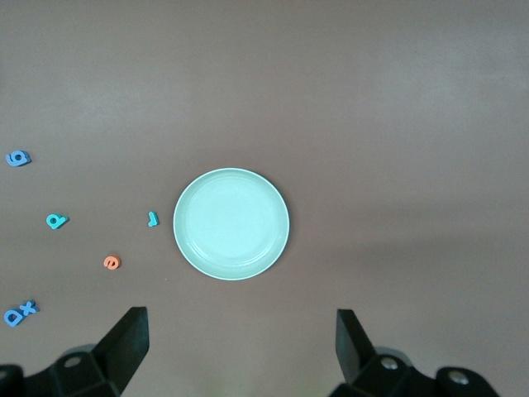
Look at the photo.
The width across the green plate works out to 7.9 inches.
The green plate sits 22.4 inches from the camera.
